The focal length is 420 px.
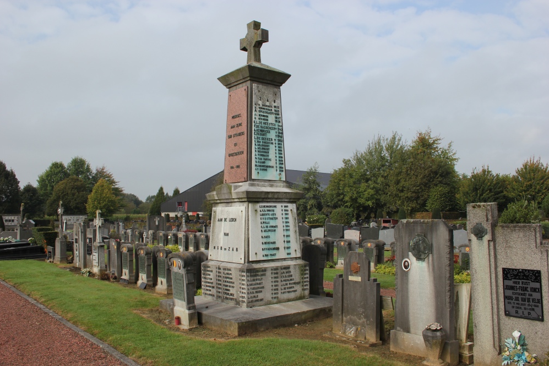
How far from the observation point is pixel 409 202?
4210 centimetres

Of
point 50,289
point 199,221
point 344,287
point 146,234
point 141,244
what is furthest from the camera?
point 199,221

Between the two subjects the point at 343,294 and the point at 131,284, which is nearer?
the point at 343,294

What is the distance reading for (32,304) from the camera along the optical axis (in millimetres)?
9934

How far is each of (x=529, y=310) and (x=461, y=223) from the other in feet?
84.2

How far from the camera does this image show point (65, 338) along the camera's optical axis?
7.18 meters

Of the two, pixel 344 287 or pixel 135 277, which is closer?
pixel 344 287

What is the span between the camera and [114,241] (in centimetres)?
1462

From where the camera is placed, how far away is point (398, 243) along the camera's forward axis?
19.7 feet

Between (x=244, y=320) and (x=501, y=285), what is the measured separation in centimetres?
394

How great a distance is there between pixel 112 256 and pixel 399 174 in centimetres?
3501

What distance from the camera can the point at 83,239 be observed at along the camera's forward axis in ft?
54.4

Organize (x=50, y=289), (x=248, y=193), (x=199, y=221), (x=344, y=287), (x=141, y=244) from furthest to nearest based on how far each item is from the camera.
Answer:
(x=199, y=221) → (x=141, y=244) → (x=50, y=289) → (x=248, y=193) → (x=344, y=287)

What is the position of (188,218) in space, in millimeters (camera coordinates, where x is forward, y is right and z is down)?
(56024, -11429, 4688)

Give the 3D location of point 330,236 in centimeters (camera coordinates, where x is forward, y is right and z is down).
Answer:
(2583, 345, 328)

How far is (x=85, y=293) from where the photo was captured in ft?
35.7

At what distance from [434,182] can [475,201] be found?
6112 millimetres

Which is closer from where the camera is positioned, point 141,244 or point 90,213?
point 141,244

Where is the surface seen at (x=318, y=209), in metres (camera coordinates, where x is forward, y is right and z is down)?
(50.85, 5.32, 3.26)

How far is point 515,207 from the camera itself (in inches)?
575

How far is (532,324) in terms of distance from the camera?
487 cm

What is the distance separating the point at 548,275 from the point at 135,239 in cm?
2307

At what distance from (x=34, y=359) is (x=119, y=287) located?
21.1 ft
